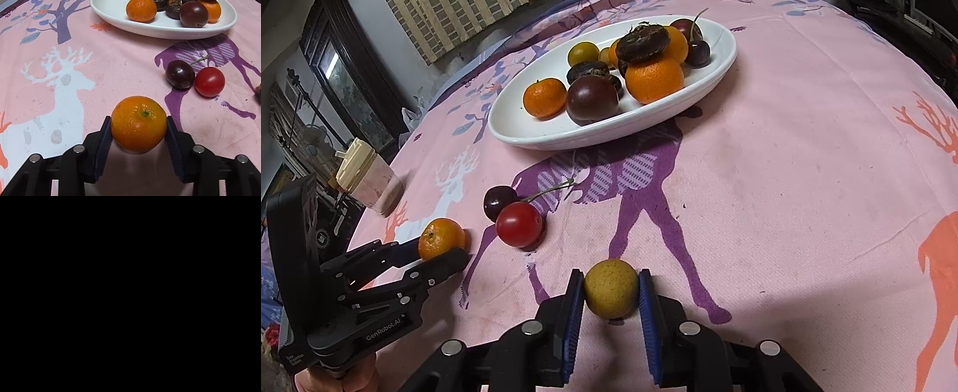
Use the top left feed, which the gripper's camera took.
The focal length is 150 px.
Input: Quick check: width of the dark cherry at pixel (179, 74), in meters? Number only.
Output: 0.029
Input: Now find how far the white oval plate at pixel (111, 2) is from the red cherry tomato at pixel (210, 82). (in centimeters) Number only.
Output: 21.9
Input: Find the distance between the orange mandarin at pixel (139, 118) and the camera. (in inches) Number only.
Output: 3.8
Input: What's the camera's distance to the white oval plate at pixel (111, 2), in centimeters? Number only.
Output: 24.5
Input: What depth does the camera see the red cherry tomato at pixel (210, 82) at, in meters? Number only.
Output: 0.126
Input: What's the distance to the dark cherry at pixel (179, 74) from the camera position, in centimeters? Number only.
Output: 13.2
